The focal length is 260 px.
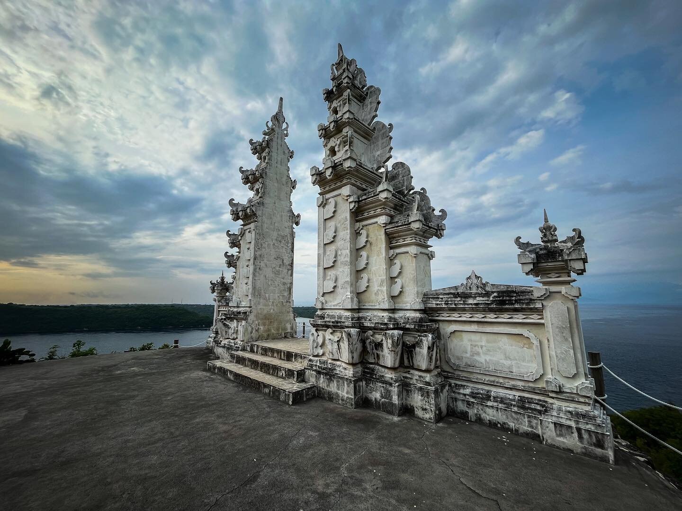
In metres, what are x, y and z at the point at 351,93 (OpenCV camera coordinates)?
(0.32, -4.80, 7.59)

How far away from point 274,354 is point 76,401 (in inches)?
185

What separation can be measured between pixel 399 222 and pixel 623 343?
93.1ft

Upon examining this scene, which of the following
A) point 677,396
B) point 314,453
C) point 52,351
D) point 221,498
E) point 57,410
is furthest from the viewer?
point 52,351

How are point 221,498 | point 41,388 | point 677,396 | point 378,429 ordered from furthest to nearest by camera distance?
point 677,396, point 41,388, point 378,429, point 221,498

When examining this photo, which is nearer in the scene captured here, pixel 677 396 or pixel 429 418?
pixel 429 418

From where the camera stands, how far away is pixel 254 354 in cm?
931

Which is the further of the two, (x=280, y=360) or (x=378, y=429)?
(x=280, y=360)

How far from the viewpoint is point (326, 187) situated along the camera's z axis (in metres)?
7.48

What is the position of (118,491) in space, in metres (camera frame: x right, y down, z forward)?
(-2.57, 2.73, 2.96)

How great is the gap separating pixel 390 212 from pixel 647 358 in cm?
2154

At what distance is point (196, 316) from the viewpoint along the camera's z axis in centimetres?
5753

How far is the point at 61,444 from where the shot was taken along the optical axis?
13.1 feet

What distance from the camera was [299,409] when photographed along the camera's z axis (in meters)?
5.45

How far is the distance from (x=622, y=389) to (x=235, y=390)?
654 inches

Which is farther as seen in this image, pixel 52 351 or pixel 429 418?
pixel 52 351

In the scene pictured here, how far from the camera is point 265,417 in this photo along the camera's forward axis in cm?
503

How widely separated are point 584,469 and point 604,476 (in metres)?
0.19

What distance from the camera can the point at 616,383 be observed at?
12953 mm

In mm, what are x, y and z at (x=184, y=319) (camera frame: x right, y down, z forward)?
(-33118, 13578, 54250)

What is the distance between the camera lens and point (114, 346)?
32531mm

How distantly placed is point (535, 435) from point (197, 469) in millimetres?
5222

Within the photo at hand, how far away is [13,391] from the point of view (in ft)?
22.0
